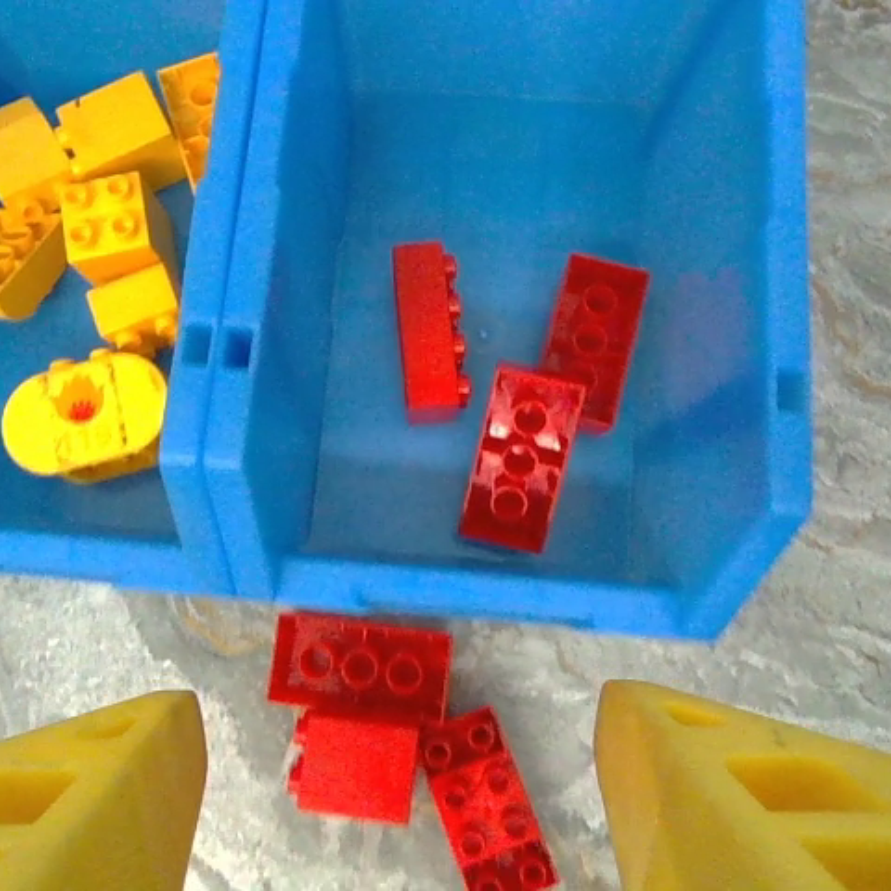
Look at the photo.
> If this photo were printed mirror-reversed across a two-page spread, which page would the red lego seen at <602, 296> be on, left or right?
Left
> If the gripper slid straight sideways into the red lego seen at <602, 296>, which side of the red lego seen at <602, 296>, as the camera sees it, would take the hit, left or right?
Left
